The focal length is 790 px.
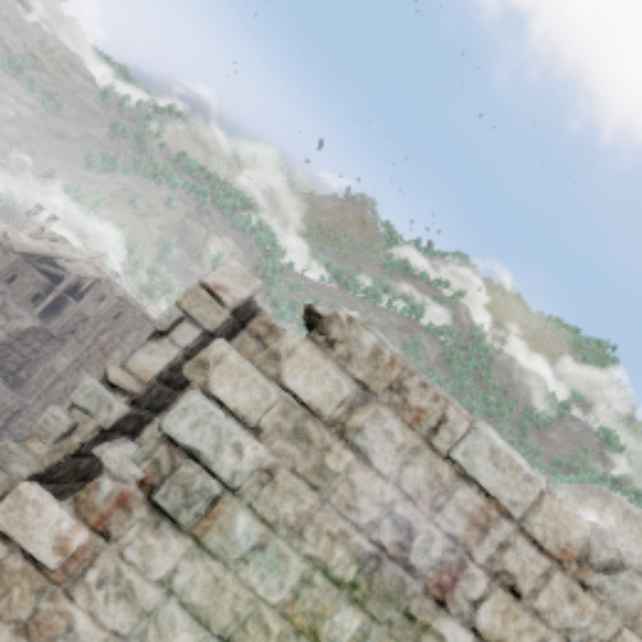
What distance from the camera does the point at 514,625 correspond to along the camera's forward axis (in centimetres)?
575

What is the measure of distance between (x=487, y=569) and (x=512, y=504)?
1.74ft

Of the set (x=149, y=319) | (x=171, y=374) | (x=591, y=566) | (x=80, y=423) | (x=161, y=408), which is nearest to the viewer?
(x=591, y=566)

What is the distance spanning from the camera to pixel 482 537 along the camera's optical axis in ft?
19.3

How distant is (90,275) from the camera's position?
208 ft

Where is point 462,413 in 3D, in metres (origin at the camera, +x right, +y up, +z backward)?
(1.13, -0.75, -6.08)

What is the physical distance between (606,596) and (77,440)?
632 cm

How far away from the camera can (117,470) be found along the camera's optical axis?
19.6 feet

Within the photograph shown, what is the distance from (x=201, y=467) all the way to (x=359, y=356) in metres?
1.42

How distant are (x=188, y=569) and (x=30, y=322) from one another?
154 feet

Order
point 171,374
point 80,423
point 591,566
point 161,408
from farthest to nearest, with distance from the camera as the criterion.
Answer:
point 161,408
point 171,374
point 80,423
point 591,566

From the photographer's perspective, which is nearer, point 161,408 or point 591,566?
point 591,566

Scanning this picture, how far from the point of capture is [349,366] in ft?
20.1

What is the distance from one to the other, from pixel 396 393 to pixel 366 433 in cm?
38

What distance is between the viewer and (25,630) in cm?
583

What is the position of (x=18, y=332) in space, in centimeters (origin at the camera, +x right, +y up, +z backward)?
(-1672, -107, -4975)

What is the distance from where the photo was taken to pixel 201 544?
5913mm

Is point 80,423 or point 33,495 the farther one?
point 80,423

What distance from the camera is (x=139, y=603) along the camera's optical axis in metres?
5.85

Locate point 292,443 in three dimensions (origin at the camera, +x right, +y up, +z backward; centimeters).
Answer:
(-18, -95, -603)

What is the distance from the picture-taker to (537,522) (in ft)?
19.3

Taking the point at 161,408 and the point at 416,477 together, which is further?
the point at 161,408

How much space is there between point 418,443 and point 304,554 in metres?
1.19
